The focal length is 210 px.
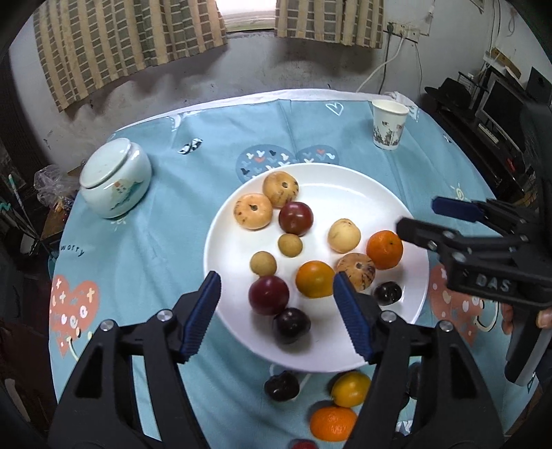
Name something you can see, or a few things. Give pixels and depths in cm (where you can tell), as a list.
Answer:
- lidded jar (116,181): 23.5 cm
- tangerine (333,428)
- white plate (386,193): 25.5 cm
- tablecloth (145,249): 24.2 cm

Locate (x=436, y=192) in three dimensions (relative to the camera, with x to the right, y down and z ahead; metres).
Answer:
(0.275, -0.045, 0.286)

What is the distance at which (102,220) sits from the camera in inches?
10.69

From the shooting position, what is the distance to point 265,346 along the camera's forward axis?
0.545 ft

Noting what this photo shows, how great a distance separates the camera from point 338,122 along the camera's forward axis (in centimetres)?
38.6

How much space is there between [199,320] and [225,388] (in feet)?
0.499

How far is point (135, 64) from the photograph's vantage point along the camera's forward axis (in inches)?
19.80

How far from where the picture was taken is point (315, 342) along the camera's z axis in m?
0.181

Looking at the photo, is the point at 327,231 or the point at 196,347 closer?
the point at 196,347

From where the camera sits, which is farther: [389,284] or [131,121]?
[131,121]

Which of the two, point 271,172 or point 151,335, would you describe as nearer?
point 151,335

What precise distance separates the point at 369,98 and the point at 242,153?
0.376 m

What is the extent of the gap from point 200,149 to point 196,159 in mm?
26

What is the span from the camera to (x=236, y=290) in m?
0.212

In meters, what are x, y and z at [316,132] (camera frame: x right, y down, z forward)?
(0.075, -0.160, 0.367)

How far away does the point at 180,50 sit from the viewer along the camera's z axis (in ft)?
1.748

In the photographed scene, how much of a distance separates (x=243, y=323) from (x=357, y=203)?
205mm

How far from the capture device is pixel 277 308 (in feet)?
0.596
